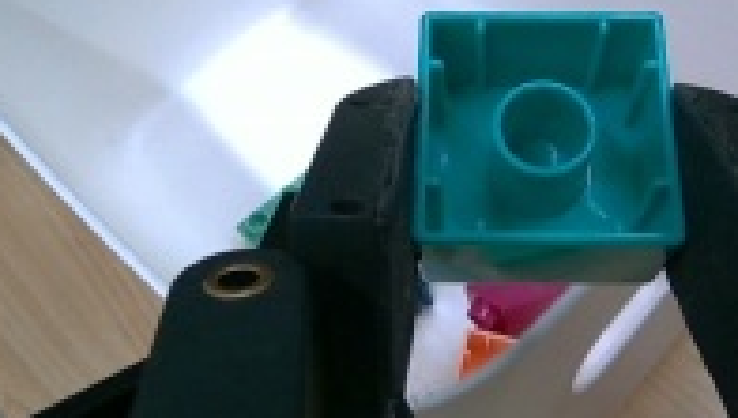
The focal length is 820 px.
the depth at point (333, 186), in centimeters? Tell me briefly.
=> The z-distance from the camera to point (333, 186) is 8.2 cm.
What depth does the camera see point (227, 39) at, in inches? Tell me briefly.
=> Point (227, 39) has a depth from the camera of 15.2 in.
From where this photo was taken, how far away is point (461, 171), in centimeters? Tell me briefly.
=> From where the picture was taken, point (461, 171) is about 10.9 cm away.
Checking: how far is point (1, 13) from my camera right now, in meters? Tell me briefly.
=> The camera sees point (1, 13) at a depth of 0.313 m.
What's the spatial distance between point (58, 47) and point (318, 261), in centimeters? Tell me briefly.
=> Measured in 3D, the distance from point (58, 47) to point (318, 261) is 29.2 cm.
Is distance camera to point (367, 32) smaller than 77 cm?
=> yes
